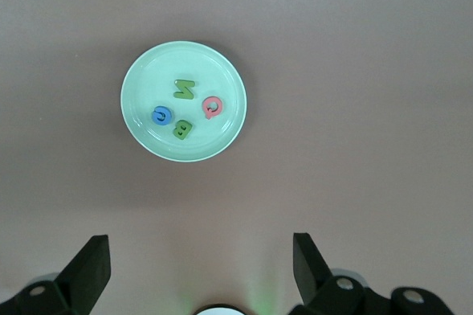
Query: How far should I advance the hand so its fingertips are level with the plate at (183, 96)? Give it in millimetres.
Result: 351 mm.
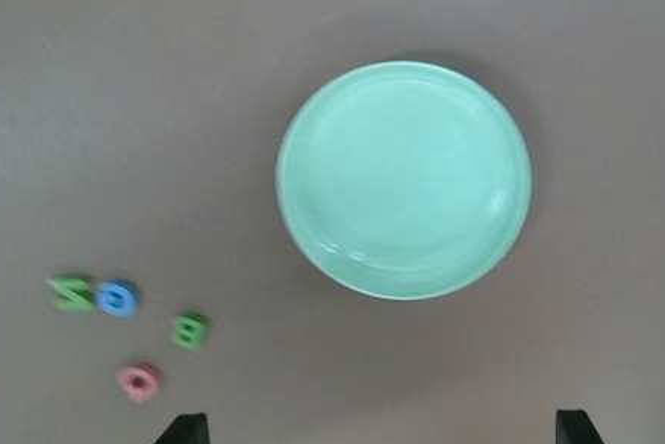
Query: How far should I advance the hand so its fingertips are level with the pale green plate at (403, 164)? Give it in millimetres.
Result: 328 mm.
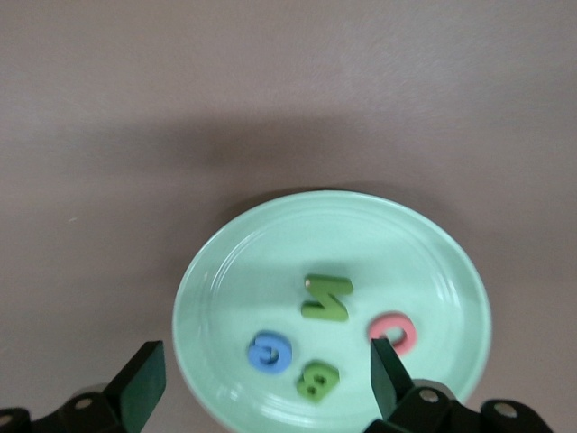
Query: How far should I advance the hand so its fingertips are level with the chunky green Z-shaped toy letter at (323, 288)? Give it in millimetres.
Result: 67 mm.
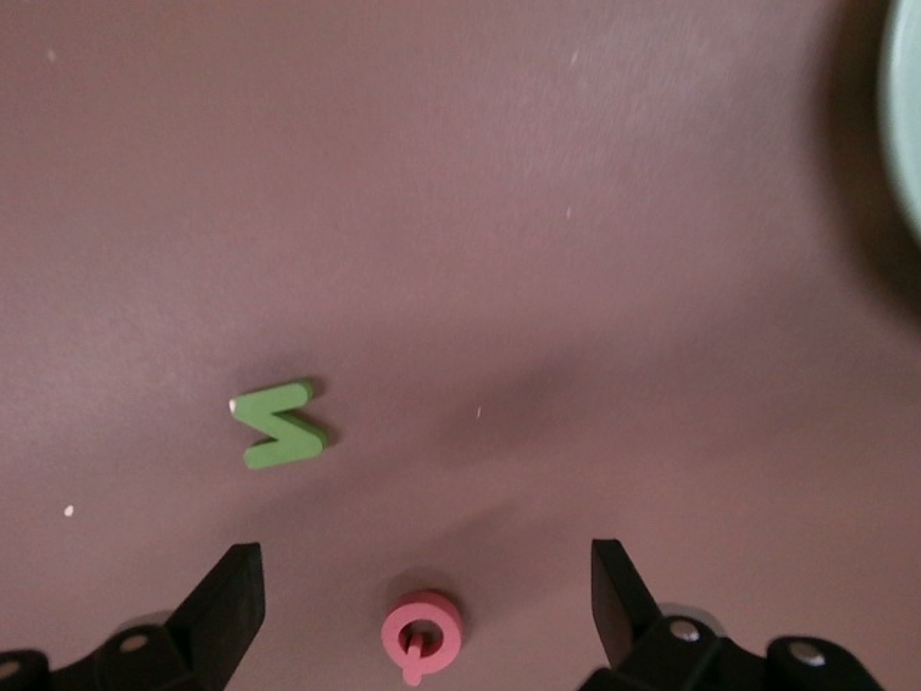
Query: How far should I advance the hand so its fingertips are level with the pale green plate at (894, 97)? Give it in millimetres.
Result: 14 mm.
